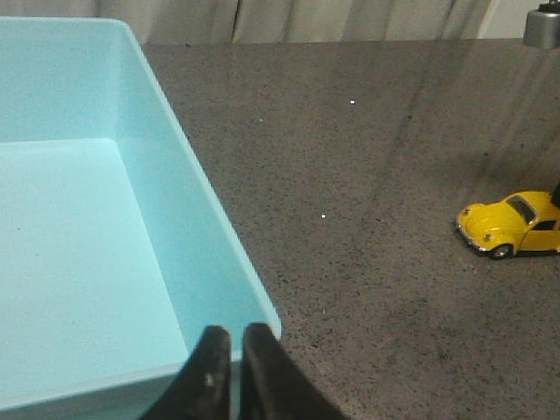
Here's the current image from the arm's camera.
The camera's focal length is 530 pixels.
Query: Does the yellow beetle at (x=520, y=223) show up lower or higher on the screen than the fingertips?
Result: Higher.
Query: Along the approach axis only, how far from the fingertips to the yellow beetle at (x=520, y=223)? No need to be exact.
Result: 11 inches.
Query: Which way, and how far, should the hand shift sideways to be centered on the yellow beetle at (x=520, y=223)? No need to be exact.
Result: Right by 9 inches.
